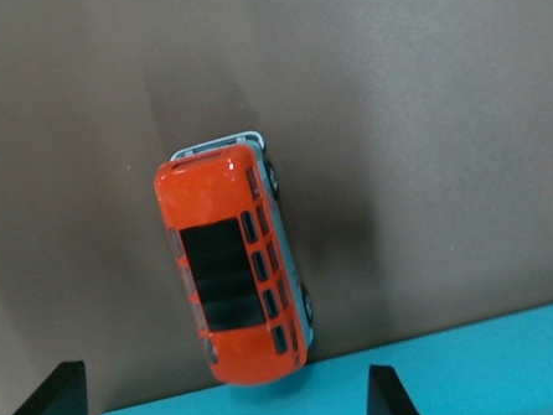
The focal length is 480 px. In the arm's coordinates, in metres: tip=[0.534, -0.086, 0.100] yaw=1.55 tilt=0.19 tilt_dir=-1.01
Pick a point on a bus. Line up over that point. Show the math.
Bus: at (233, 266)
Where the gripper would land: (255, 314)
Error right in the image ≈ -0.008 m
Error up in the image ≈ 0.022 m
Image right, in the arm's axes = (cos(yaw), sin(yaw)) = (cos(1.55), sin(1.55)) = (0.021, 1.000)
Image up, in the arm's axes = (-sin(yaw), cos(yaw)) = (-1.000, 0.021)
Move = error right * image right + error up * image up = -0.008 * (0.021, 1.000) + 0.022 * (-1.000, 0.021) = (-0.022, -0.008) m
New position = tip + move = (0.534, -0.086) + (-0.022, -0.008) = (0.512, -0.094) m
Distance to move = sqrt((-0.022)^2 + (-0.008)^2) = 0.023 m
Lined up to begin with (within 0.02 m)? 0.023 >= 0.02, so no
